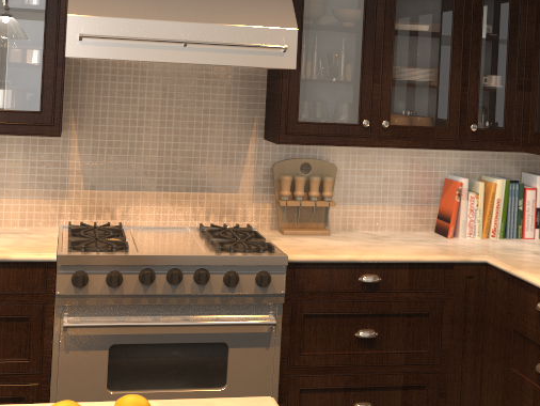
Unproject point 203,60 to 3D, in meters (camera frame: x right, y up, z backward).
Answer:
(-0.27, 0.57, -3.78)

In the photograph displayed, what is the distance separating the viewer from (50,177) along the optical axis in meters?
4.30

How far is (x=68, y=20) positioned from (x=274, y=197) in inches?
54.2

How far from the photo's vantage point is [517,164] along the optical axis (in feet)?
15.6

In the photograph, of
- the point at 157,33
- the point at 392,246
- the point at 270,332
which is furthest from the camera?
the point at 392,246

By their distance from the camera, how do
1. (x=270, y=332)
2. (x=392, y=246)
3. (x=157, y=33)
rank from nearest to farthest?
(x=157, y=33) → (x=270, y=332) → (x=392, y=246)

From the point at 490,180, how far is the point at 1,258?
7.63ft

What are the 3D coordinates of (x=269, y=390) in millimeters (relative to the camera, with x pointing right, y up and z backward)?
(0, -756, -3999)

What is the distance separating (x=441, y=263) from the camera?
13.5 ft

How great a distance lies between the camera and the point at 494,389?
4.08 metres

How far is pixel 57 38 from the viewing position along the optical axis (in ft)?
12.9

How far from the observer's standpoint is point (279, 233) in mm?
4459

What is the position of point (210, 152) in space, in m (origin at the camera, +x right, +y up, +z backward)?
(-0.28, 0.24, -4.44)

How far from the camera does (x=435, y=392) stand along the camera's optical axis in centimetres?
418

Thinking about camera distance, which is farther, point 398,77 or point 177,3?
point 398,77

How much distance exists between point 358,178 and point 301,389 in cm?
108

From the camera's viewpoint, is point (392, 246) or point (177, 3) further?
point (392, 246)

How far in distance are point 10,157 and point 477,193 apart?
218cm

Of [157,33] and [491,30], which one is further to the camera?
[491,30]

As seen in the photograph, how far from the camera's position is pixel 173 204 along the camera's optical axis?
443cm

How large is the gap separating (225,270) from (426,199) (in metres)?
1.30

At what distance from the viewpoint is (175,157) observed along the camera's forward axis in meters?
4.41

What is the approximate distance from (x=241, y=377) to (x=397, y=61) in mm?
1541
